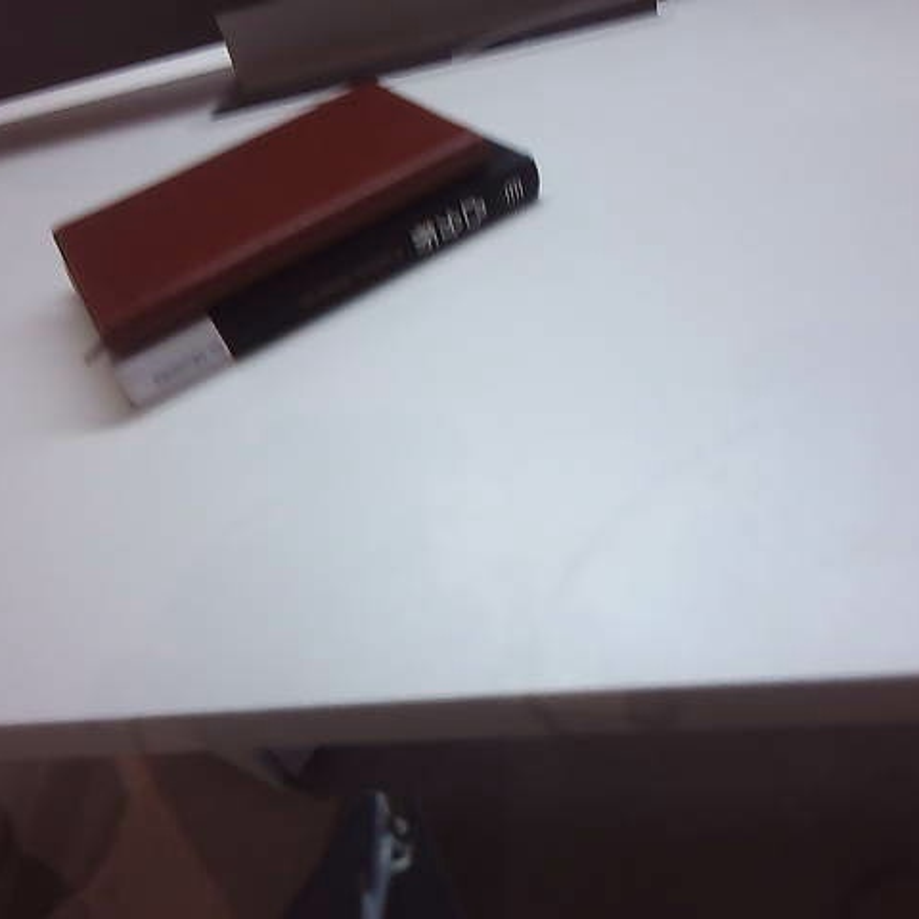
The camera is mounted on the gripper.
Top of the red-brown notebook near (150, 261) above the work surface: 4.5 cm
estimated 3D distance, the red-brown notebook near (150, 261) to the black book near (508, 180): 19.4 cm
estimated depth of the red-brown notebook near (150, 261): 45.1 cm
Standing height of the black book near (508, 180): 2.3 cm
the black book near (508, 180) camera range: 47.3 cm
